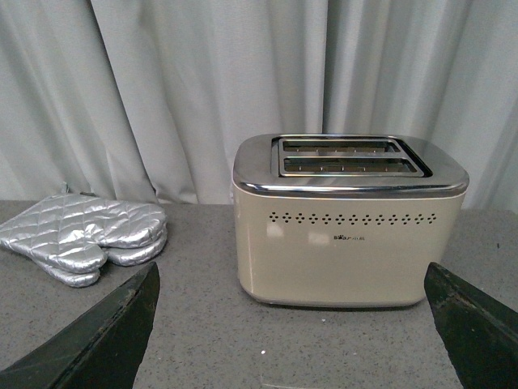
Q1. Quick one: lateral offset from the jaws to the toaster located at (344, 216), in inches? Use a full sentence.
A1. To line the gripper up with the toaster located at (344, 216), it needs to move 3.1in to the right.

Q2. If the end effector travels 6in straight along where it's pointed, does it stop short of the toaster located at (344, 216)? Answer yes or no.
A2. Yes

